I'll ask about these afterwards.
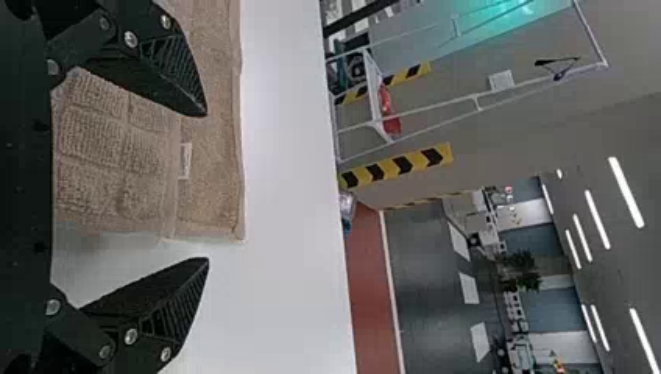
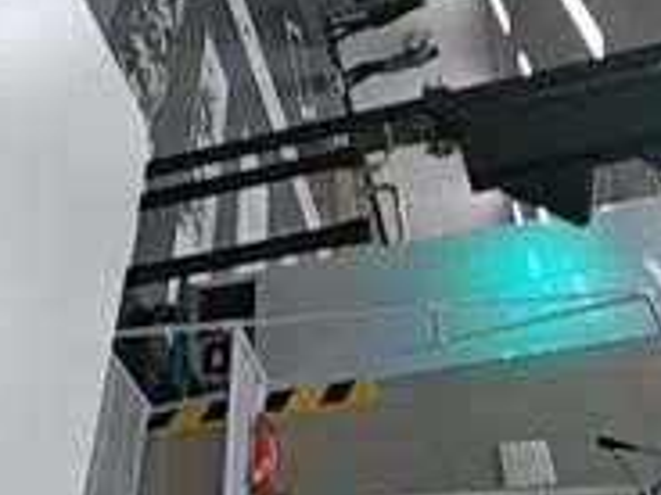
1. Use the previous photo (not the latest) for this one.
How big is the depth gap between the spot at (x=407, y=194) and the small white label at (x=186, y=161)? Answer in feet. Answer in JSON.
{"result_ft": 7.7}
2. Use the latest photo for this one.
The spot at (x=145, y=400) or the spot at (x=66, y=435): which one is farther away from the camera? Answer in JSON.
{"result": "spot at (x=145, y=400)"}
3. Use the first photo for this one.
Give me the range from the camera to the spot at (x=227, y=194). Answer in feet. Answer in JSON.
{"result_ft": 0.9}
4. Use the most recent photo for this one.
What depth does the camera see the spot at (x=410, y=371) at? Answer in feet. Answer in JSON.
{"result_ft": 7.9}
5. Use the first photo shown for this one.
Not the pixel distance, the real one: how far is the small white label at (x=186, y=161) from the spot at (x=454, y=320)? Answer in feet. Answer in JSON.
{"result_ft": 16.9}
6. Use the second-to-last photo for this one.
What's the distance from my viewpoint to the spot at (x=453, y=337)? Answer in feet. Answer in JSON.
{"result_ft": 14.4}
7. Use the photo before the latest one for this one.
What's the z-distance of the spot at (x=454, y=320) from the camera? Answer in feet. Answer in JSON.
{"result_ft": 15.4}
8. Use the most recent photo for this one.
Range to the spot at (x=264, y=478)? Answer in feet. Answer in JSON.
{"result_ft": 6.6}
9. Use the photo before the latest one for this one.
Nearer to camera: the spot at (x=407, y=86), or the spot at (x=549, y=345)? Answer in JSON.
{"result": "spot at (x=407, y=86)"}
